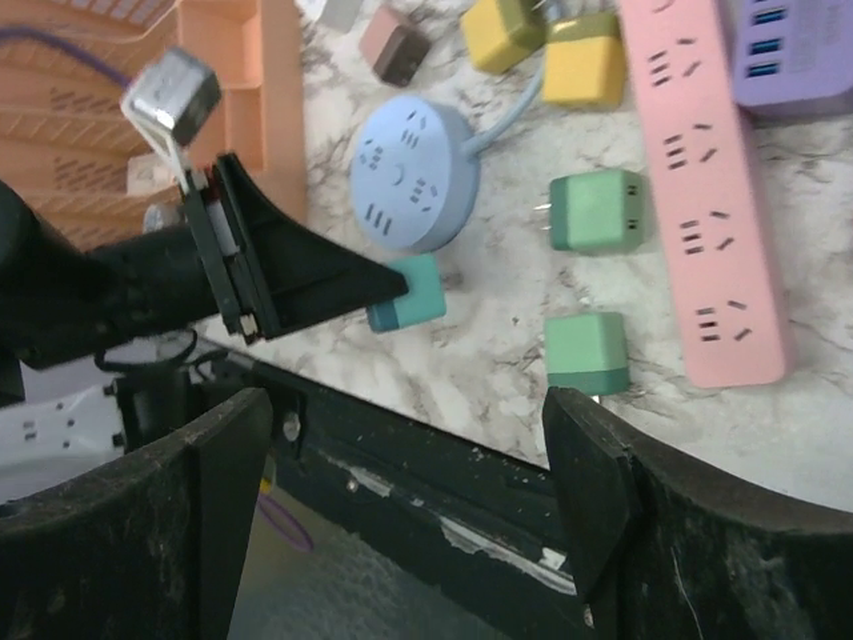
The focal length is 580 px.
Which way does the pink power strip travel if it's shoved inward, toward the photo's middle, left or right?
left

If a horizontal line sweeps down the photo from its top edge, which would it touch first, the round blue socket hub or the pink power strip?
the round blue socket hub

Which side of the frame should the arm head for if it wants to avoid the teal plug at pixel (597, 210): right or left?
left

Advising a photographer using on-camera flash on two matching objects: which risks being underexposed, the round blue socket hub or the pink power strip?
the round blue socket hub

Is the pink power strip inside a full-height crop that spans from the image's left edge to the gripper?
no

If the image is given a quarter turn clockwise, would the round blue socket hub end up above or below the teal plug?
above

